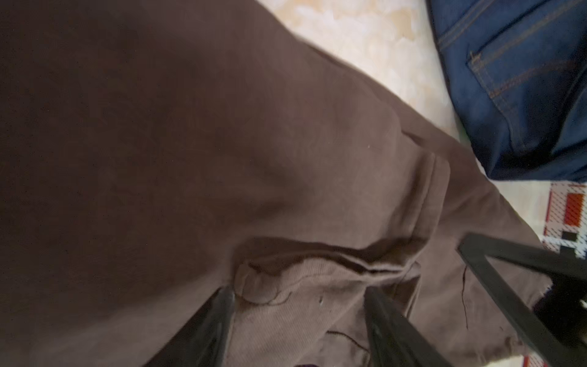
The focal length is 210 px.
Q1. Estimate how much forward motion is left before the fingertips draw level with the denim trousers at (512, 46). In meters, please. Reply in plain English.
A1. Along the gripper's pointing direction, the denim trousers at (512, 46) lies ahead of the fingertips by 0.177 meters.

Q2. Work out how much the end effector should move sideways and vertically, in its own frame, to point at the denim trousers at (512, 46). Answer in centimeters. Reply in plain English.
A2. The alignment correction needed for the denim trousers at (512, 46) in the tool frame is 21.5 centimeters right and 10.8 centimeters up.

